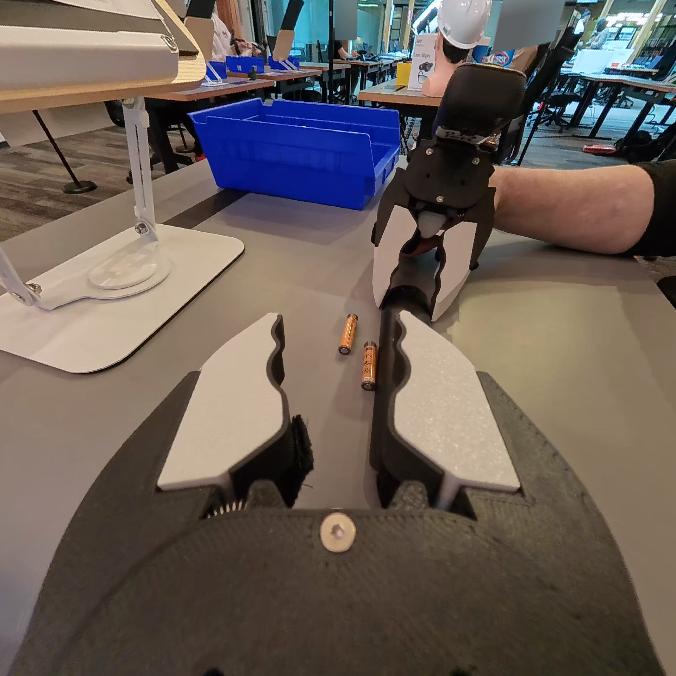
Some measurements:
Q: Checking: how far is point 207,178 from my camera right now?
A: The depth is 0.528 metres.
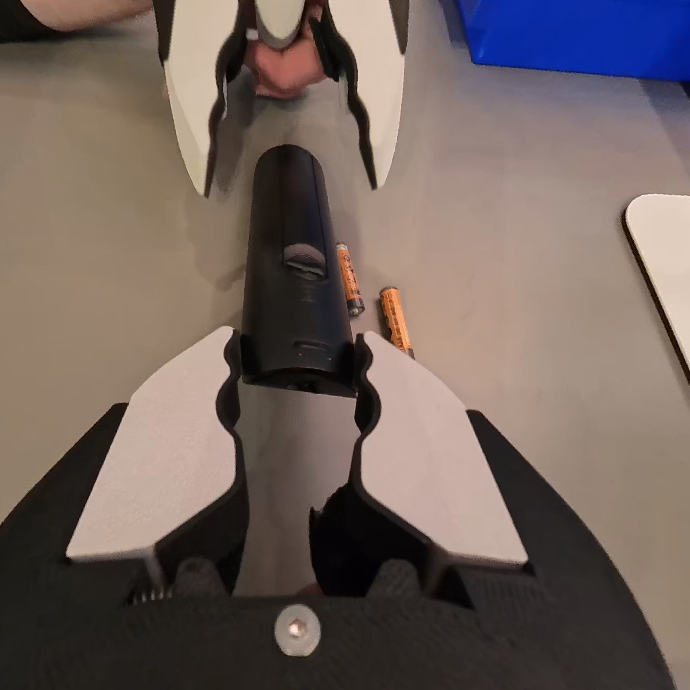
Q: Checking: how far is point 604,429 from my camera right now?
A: The depth is 0.214 metres.
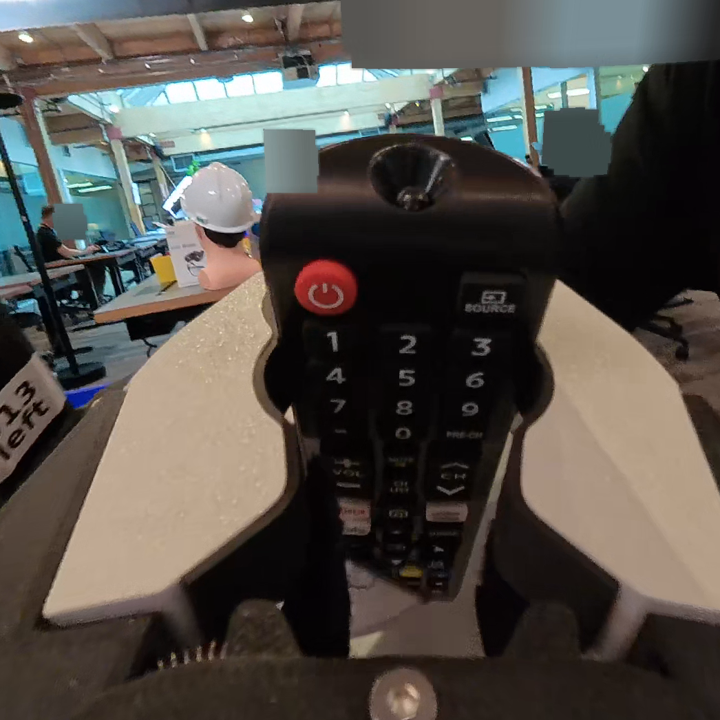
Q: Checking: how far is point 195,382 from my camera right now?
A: The depth is 0.094 metres.
